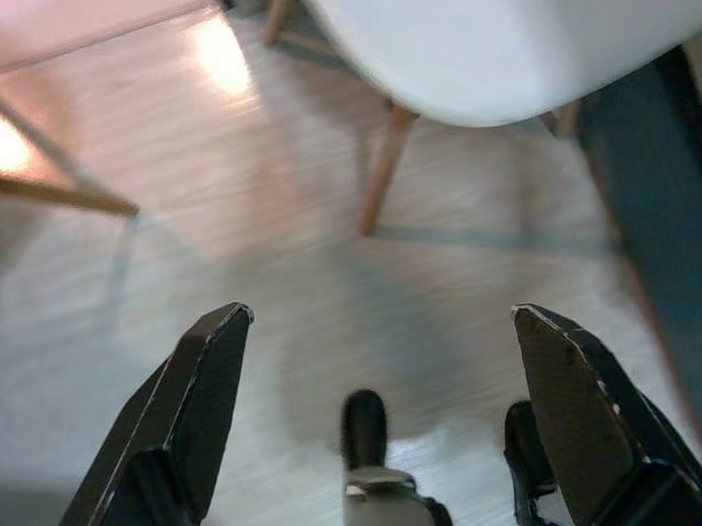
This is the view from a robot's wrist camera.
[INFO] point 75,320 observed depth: 689 millimetres
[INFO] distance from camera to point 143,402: 68 millimetres
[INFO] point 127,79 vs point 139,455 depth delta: 730 millimetres
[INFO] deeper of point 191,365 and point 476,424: point 476,424
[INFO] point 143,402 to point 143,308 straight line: 684 millimetres
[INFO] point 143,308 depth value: 683 millimetres
